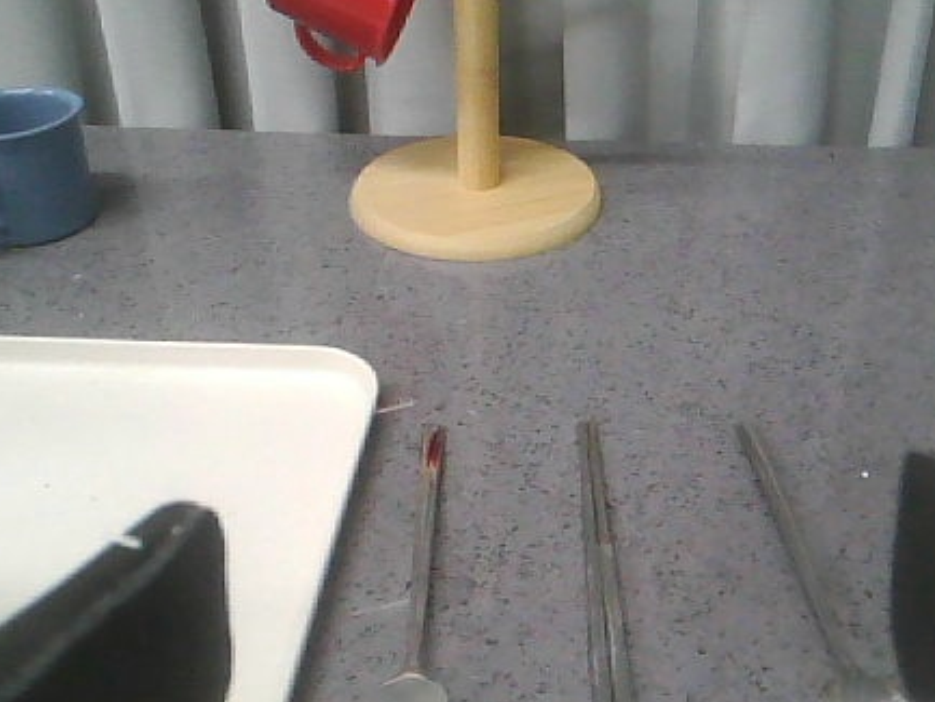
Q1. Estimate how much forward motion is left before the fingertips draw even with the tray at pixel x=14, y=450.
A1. The fingertips would draw even with the tray at pixel x=14, y=450 after a forward move of 28.4 cm.

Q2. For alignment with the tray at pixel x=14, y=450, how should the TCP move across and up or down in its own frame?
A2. To line the gripper up with the tray at pixel x=14, y=450 in its own frame, it should move 22.1 cm left and 14.7 cm down.

